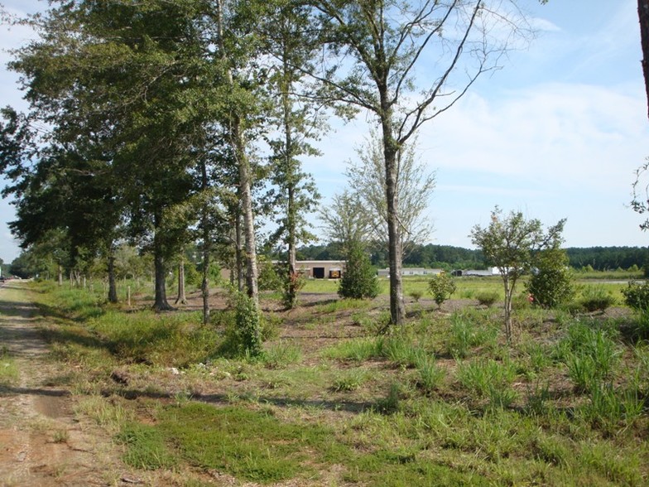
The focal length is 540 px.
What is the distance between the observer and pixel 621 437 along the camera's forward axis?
5.67m

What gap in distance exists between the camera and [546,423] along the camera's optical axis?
6254mm

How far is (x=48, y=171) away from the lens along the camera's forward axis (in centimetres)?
2878

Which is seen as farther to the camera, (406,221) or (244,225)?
(406,221)

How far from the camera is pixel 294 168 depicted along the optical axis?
68.6 ft

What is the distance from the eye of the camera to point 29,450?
6.48m

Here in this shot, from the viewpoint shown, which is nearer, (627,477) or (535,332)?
(627,477)

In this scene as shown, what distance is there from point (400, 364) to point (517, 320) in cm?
407

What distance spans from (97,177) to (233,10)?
8.60 metres

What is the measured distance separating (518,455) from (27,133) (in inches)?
1228

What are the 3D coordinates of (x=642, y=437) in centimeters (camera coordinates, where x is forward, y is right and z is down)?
(570, 335, 204)

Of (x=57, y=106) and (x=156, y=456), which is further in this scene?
(x=57, y=106)

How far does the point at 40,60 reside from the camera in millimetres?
14719

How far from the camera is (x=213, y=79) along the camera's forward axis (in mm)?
13375

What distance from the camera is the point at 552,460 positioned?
17.7 feet

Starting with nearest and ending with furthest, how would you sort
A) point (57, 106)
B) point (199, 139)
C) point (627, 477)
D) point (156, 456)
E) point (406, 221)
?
1. point (627, 477)
2. point (156, 456)
3. point (199, 139)
4. point (57, 106)
5. point (406, 221)

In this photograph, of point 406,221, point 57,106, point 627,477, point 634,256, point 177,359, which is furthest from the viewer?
point 634,256

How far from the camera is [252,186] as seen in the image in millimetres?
16750

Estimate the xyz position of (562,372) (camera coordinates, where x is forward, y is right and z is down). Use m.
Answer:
(8.01, 3.51, 1.90)

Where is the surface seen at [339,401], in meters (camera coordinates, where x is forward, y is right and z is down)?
(8.18, 0.23, 2.38)

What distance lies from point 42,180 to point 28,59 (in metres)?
15.6

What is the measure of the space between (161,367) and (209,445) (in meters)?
5.56

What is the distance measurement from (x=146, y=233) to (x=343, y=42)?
540 inches
